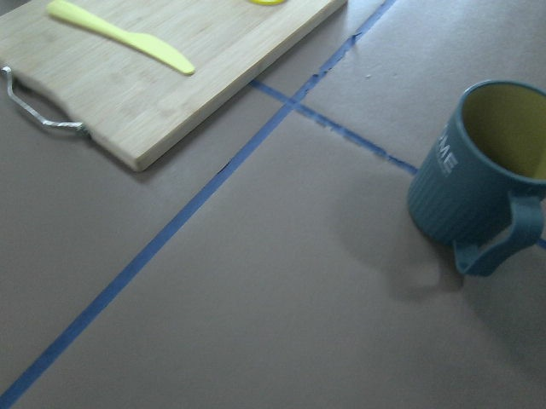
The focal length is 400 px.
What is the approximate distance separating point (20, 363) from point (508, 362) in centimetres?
31.1

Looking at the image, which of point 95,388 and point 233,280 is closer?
point 95,388

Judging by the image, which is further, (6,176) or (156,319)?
(6,176)

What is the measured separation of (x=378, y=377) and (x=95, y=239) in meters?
0.22

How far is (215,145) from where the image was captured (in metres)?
0.34

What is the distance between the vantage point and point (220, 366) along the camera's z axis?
0.25 meters

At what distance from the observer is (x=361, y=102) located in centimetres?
38.0

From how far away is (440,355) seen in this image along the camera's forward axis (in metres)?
0.26

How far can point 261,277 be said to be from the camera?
0.926 ft

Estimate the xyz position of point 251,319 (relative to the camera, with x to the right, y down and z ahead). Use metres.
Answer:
(-0.015, 0.076, 0.267)

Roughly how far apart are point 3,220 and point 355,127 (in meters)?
0.30

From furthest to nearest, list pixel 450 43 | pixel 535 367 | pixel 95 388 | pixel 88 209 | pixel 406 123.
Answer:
1. pixel 450 43
2. pixel 406 123
3. pixel 88 209
4. pixel 535 367
5. pixel 95 388

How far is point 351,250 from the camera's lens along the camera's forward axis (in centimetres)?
29.7

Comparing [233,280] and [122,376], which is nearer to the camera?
[122,376]

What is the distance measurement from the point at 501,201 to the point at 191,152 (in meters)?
0.23

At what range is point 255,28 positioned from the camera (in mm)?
408

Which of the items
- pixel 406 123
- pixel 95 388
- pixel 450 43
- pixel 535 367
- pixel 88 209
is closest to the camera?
pixel 95 388

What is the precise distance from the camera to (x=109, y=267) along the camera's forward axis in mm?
280

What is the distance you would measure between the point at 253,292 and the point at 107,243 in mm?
113

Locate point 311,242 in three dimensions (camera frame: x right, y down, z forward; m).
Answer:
(0.029, 0.027, 0.299)

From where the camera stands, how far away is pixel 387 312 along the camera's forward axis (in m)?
0.27

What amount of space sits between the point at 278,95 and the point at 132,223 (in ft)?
0.59

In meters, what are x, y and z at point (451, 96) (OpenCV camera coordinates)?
(0.176, -0.109, 0.392)
